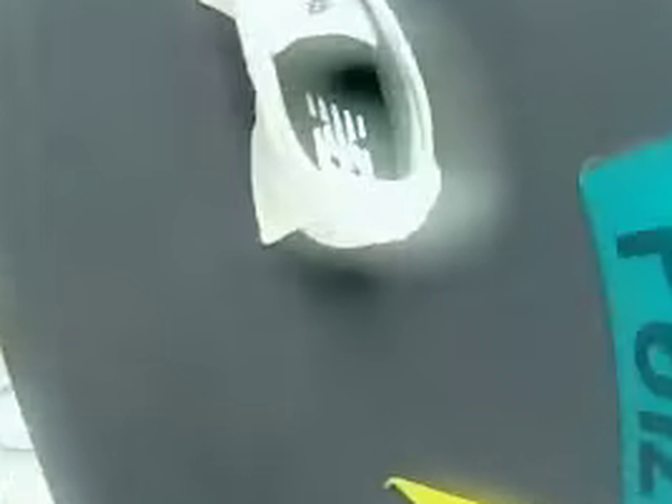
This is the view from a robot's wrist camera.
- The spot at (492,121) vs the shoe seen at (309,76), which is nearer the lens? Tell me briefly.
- The nearer one is the shoe seen at (309,76).
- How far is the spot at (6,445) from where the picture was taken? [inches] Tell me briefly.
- The depth is 32.8 in.
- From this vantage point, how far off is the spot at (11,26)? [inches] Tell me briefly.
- Somewhere near 11.3 in.
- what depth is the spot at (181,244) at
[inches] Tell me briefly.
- It's roughly 11.7 in from the lens.
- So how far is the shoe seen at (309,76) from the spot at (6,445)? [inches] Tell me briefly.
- About 37.5 in apart.
